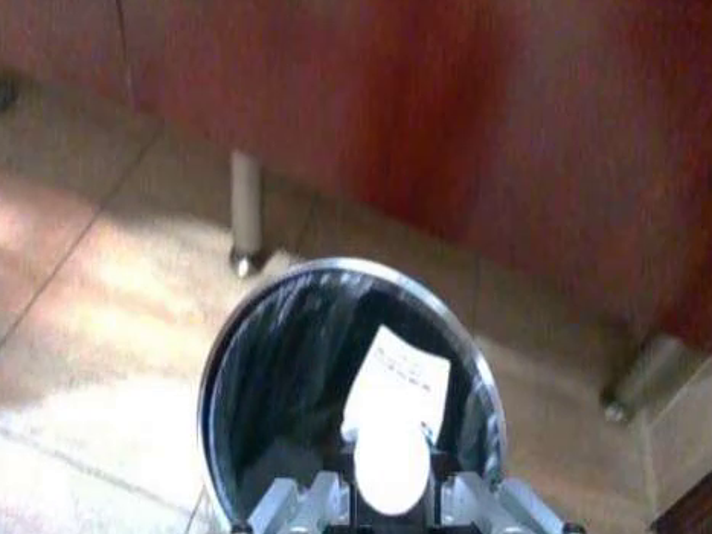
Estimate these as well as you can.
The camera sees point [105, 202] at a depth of 0.792 m.
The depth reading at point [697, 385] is 0.673 m.
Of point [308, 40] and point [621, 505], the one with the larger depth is point [621, 505].
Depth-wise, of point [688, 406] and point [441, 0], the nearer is point [441, 0].
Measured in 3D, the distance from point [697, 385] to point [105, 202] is 0.902 m.
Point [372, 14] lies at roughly 0.489 m from the camera.
